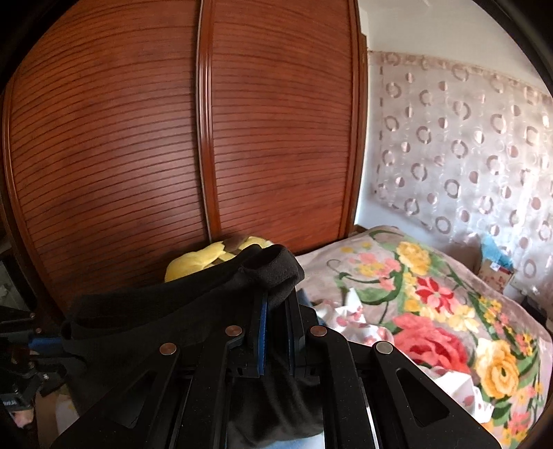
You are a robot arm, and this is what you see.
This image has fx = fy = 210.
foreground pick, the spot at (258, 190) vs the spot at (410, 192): The spot at (258, 190).
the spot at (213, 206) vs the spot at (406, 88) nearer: The spot at (213, 206).
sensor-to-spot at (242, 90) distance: 26.2 inches.
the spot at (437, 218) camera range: 57.0 inches.
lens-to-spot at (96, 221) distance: 22.8 inches.
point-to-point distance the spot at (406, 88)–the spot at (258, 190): 63.1 inches.
